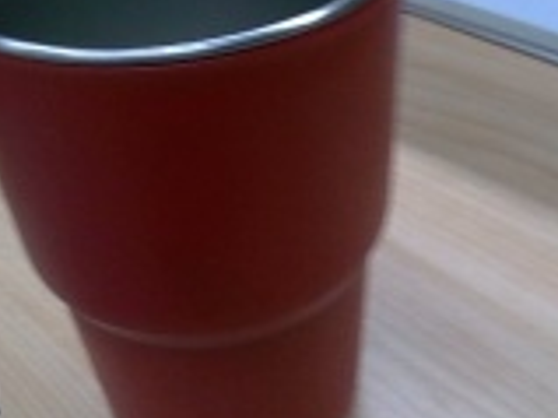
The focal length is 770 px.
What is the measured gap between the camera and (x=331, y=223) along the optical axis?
0.145 metres

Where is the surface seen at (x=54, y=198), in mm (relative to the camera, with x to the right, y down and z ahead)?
(-39, -2, 134)

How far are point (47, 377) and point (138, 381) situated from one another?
67mm

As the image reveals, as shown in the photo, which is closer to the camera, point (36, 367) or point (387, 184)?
point (387, 184)

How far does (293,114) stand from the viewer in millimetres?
123

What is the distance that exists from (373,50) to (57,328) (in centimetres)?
15.4

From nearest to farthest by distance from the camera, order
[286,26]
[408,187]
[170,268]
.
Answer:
1. [286,26]
2. [170,268]
3. [408,187]

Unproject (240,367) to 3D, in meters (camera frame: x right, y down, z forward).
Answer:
(-0.008, 0.033, 0.162)

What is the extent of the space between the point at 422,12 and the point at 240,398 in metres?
0.266

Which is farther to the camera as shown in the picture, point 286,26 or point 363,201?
point 363,201

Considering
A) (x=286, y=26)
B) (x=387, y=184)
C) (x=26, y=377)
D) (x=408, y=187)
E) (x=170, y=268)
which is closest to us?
(x=286, y=26)

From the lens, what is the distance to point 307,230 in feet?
0.462

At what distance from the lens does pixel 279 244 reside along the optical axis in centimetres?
13.9

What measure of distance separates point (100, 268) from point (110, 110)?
37mm

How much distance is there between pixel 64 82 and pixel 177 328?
2.21 inches

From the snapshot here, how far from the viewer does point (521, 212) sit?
0.887 ft

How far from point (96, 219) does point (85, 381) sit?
0.107 m

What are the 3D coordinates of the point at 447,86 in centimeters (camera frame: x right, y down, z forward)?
(7.4, -5.4, 33.3)

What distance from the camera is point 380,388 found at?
21.8 centimetres

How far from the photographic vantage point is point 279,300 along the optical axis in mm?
149

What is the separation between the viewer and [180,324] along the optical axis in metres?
0.148

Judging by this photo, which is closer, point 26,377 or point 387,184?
point 387,184

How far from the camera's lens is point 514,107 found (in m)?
0.321
